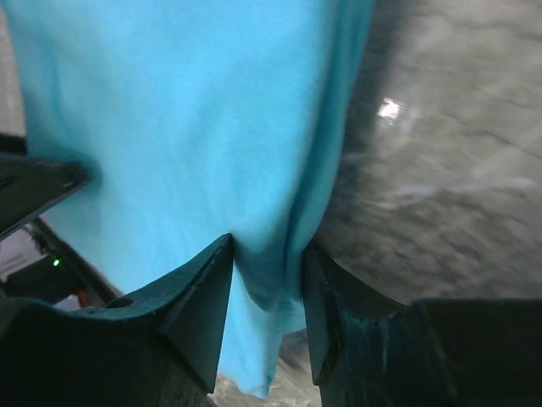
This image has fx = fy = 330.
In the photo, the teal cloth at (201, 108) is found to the left of the gripper.
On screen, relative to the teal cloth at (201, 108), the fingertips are lower.
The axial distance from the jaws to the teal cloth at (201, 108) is 2.7 centimetres.
